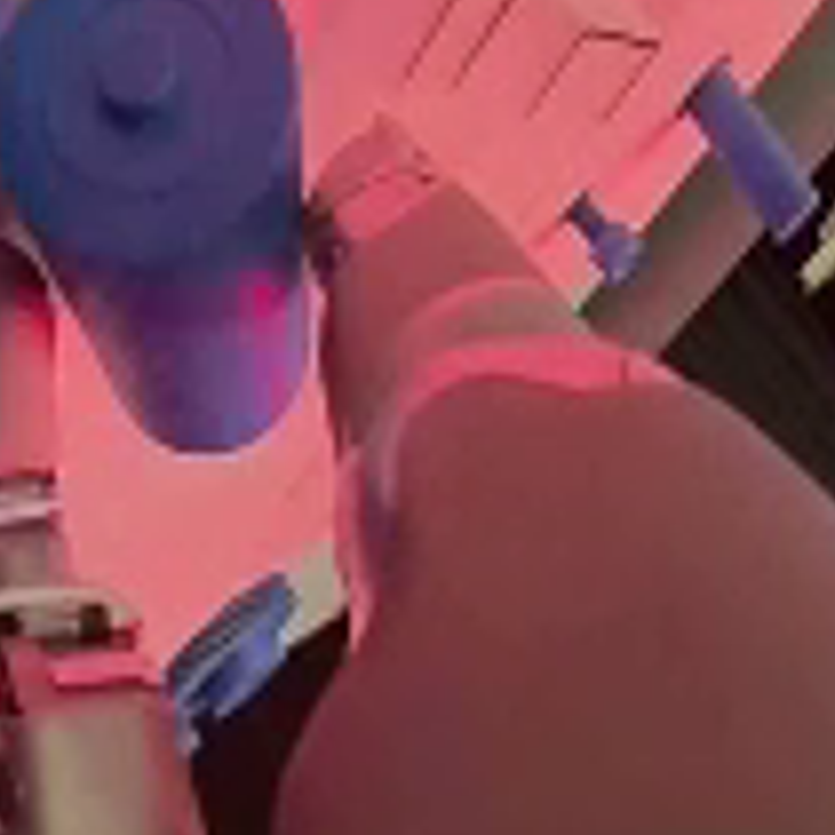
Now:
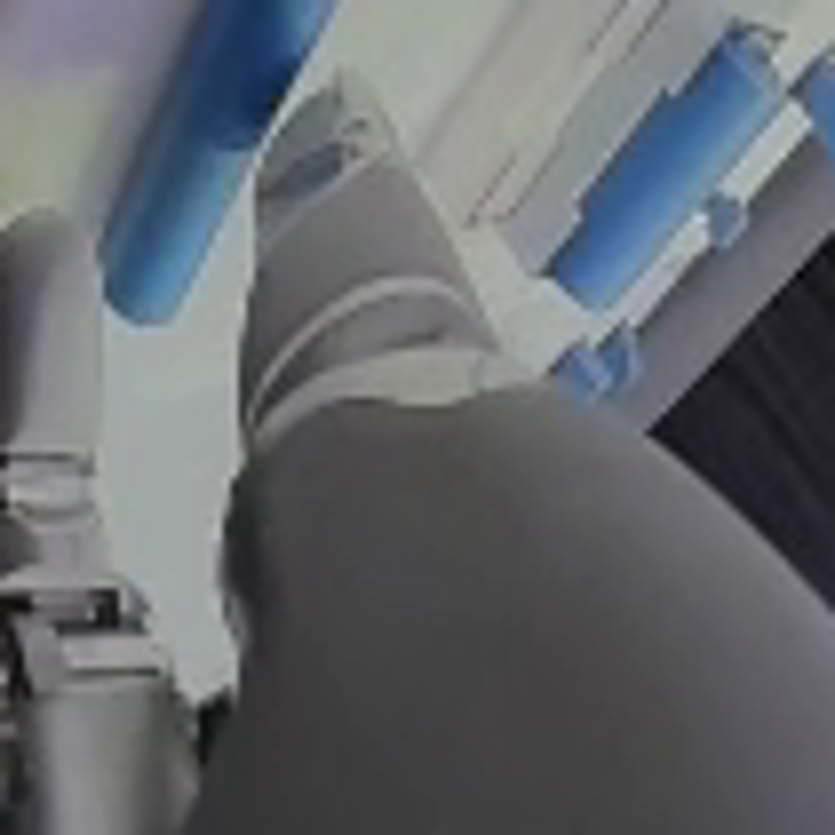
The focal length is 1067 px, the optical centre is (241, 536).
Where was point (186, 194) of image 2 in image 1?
out of view
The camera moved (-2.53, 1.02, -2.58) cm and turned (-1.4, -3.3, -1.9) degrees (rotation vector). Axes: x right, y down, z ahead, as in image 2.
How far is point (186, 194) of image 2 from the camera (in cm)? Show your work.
Same point in image 1: out of view, so can't triangulate
Estimated depth ≈ 13.3 cm
